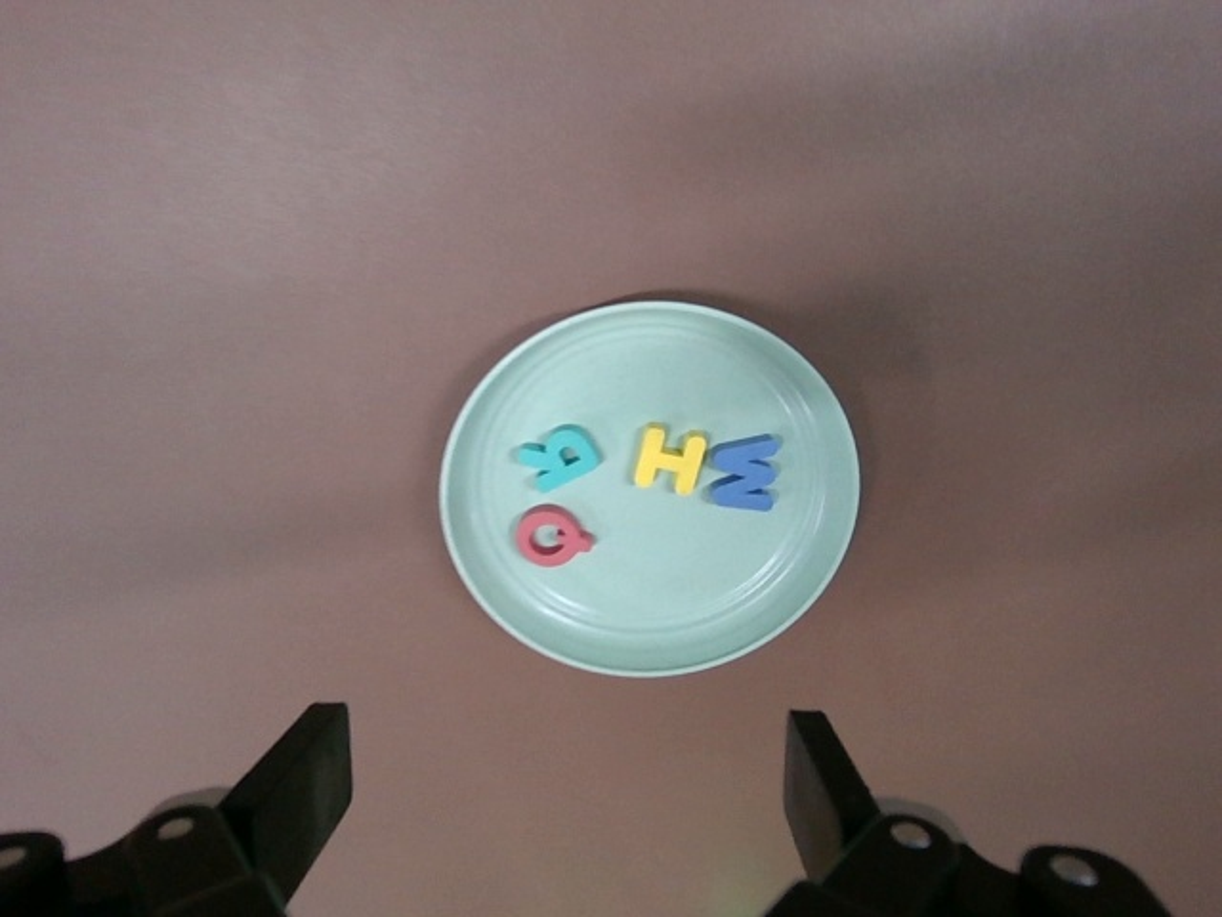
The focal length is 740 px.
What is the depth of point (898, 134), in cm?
31.6
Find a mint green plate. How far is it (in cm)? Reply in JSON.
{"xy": [652, 606], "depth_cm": 40.1}
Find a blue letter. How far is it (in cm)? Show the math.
Position in the image: (745, 472)
Edges: (715, 469), (778, 474)
Size in the image = √((778 − 715)² + (474 − 469)²) = 63 px
Physical size ≈ 3.1 cm
Distance = focal length × physical size / size in the image = 740 × 3.1 / 63 = 36.4 cm
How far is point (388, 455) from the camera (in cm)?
36.8
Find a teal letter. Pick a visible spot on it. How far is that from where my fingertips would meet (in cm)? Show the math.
Where the fingertips would meet: at (570, 746), depth ≈ 16.4 cm
Teal letter: at (558, 455), depth ≈ 35.8 cm
Ahead = object depth − fingertip depth = 35.8 − 16.4 = 19.4 cm
Right of the fingertips ≈ -1.8 cm
Down from the fingertips ≈ -6.8 cm
Total distance = √(ahead² + right² + down²) = √(19.4² + (-1.8)² + (-6.8)²) = 20.6 cm
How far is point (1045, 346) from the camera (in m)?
0.357
